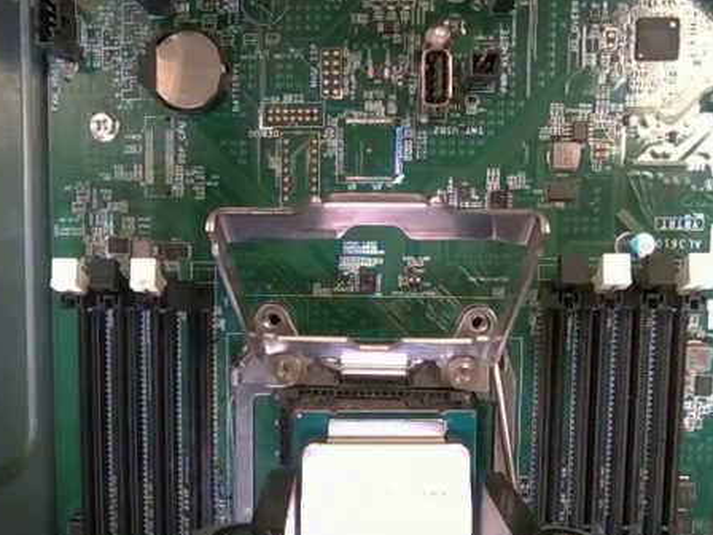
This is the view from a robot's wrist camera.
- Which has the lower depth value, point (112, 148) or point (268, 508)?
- Point (268, 508), by the look of it.
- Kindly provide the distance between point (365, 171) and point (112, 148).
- It's about 0.069 meters.
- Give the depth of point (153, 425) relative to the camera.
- 0.167 meters.
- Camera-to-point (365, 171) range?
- 0.169 meters.
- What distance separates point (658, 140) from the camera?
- That's 0.167 meters.
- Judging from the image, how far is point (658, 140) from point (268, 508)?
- The distance is about 0.133 meters.
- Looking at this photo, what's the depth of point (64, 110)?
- Roughly 0.171 meters.
